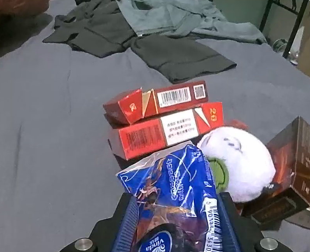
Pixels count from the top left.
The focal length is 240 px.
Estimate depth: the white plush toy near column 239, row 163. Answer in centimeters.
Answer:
That's 16.2 cm.
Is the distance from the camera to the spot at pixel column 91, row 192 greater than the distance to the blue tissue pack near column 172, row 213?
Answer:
yes
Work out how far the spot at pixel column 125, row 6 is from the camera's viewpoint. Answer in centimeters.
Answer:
Somewhere near 47.7 cm.
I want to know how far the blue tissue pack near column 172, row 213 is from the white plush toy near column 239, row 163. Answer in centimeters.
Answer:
Around 7.6 cm, point to point.
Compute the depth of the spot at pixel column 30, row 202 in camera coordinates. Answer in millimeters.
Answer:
Depth: 184 mm.
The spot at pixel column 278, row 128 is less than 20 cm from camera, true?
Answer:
no
